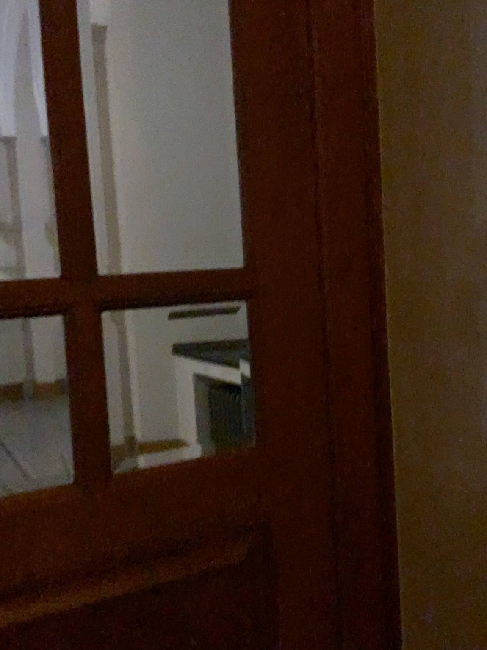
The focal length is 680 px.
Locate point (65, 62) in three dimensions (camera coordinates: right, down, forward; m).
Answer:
(-0.31, -0.46, 1.18)

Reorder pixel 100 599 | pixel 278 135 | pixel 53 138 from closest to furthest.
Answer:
1. pixel 53 138
2. pixel 100 599
3. pixel 278 135

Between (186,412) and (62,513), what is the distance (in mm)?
3678

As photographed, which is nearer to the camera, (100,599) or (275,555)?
(100,599)

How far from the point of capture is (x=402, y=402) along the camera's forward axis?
4.78 ft

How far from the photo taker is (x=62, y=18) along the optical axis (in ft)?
3.90

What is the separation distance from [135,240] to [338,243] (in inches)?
144

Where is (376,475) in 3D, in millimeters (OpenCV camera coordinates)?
(295, 333, 1502)

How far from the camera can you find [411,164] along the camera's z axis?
1.36 m

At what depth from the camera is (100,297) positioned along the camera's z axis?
3.96 ft

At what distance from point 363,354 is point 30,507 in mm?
740

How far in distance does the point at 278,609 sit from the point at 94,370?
65cm

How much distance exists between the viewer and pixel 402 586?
1.51 metres

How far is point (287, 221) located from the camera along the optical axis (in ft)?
4.59

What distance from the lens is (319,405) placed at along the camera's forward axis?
1440 mm

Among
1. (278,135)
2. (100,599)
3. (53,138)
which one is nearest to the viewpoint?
(53,138)

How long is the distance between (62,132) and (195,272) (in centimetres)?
35

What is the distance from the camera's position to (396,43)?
4.48 ft

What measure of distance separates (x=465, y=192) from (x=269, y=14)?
54 cm

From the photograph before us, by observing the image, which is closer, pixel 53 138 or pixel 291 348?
pixel 53 138

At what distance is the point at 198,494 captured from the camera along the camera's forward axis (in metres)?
1.33

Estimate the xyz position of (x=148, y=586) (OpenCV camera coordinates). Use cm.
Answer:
(-18, 50, 130)

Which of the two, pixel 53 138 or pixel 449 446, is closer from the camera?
pixel 53 138
